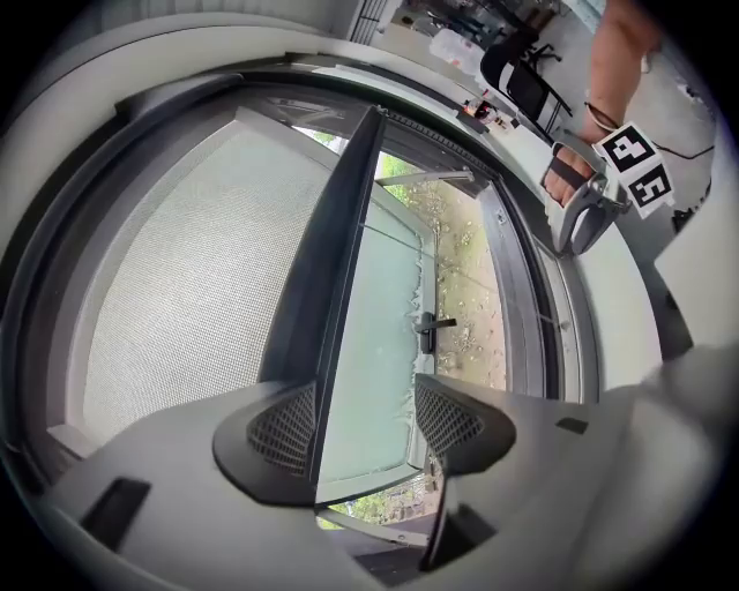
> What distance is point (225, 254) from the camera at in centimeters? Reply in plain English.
The scene depth at point (225, 254) is 24.9 centimeters.
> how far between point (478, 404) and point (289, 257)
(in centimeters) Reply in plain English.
Point (478, 404) and point (289, 257) sit about 35.2 centimeters from each other.
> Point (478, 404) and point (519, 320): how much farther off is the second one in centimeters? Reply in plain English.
The extra depth of point (519, 320) over point (478, 404) is 23.8 centimeters.
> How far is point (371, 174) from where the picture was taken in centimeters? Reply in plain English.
The image puts point (371, 174) at a depth of 17.0 centimeters.
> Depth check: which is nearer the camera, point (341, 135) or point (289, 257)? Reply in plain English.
Weighing point (341, 135) against point (289, 257) for camera distance, the nearer is point (289, 257).
